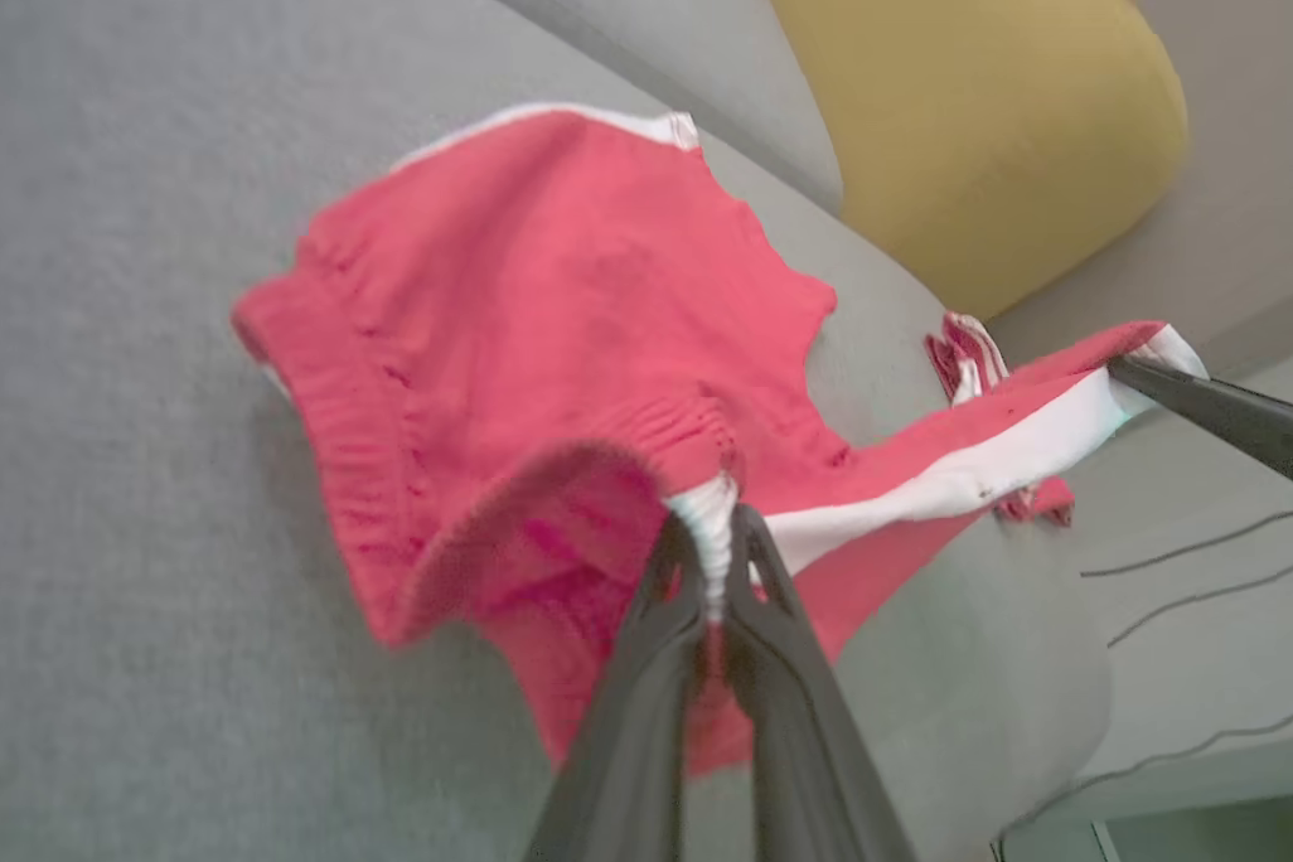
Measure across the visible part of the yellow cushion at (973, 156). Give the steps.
Actual span ≈ 43.8 cm
Edge pixels: (837, 156), (1182, 156)
Span in pixels = 1182 - 837 = 345 px
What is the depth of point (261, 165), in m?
0.177
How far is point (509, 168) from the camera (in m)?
0.232
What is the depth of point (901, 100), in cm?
73.2
